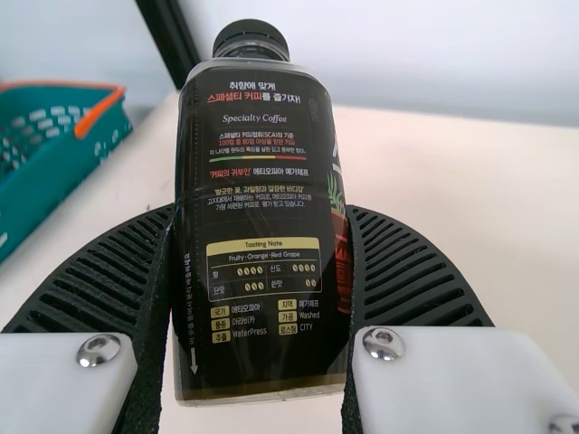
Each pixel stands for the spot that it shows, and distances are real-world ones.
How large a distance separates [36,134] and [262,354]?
71.9 cm

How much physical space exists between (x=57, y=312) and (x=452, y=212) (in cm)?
32.9

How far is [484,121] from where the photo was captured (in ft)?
1.316

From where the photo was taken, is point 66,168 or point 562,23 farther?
point 66,168

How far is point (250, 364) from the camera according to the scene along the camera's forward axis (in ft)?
0.286

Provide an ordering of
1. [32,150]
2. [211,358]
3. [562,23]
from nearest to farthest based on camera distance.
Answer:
[211,358], [562,23], [32,150]

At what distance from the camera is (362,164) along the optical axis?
15.55 inches

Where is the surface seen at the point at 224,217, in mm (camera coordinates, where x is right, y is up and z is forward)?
(-18, 0, 97)

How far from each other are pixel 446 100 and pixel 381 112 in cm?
9.1

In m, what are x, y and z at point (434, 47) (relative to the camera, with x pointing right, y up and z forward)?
(0.171, 0.200, 0.416)

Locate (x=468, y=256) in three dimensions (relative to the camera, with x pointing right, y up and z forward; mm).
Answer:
(153, -34, 303)

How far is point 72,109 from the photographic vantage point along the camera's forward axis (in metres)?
0.604

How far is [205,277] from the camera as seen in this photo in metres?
0.094

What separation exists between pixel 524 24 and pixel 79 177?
1.816 feet

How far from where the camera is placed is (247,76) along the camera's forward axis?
111 millimetres

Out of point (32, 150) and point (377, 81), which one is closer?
point (377, 81)

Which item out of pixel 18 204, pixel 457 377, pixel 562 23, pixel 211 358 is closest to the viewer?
pixel 457 377

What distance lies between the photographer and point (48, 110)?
2.017 feet

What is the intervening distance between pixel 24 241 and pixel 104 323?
17.74 inches

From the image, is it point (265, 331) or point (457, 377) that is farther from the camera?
point (265, 331)

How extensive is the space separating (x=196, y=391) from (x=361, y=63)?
46.7 centimetres

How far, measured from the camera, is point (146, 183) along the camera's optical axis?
44.8 cm

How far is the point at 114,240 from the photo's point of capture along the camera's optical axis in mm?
99
